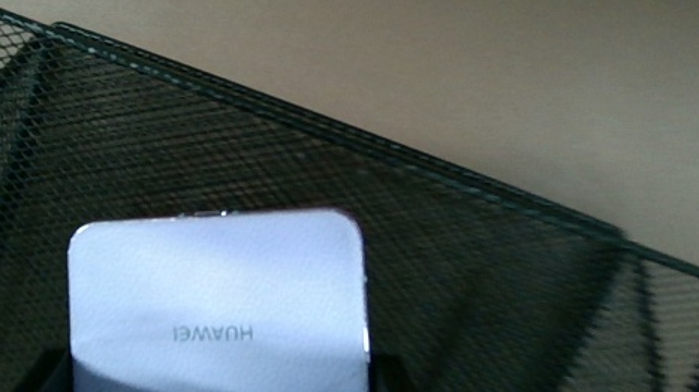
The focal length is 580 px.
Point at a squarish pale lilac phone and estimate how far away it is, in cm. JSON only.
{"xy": [216, 364], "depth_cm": 14.0}
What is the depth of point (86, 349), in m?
0.142
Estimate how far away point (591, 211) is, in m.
0.230
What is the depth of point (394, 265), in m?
0.232
